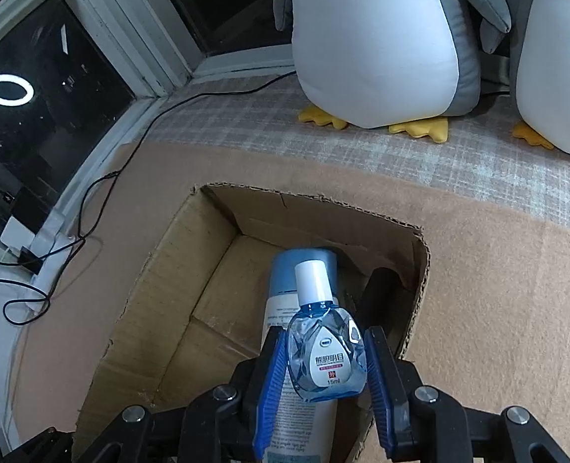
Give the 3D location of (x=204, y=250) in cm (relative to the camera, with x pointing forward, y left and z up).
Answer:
(23.3, 6.3, -1.4)

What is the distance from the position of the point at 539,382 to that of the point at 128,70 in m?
0.684

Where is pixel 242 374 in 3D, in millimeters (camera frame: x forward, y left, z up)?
(87, 14, -44)

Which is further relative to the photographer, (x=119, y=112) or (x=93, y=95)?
(x=119, y=112)

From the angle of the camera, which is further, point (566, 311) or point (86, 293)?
point (86, 293)

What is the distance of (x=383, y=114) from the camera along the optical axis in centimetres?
24.3

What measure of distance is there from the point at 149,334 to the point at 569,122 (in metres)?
0.362

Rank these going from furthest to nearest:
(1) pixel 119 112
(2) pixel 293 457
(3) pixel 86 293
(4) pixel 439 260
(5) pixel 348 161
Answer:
1. (1) pixel 119 112
2. (3) pixel 86 293
3. (5) pixel 348 161
4. (4) pixel 439 260
5. (2) pixel 293 457

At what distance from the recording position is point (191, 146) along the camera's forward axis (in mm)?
376

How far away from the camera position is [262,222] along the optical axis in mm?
222

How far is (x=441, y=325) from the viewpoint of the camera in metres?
0.165

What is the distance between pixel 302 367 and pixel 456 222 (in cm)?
15.6

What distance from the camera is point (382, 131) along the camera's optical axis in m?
0.270

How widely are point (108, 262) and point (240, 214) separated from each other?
0.208 metres

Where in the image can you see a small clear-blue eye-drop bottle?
[327,359]

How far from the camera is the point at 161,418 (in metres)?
0.070

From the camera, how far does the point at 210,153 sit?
0.347 m

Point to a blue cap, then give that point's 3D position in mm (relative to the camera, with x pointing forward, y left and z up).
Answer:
(280, 269), at (185, 3, -23)

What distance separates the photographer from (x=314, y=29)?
215 mm
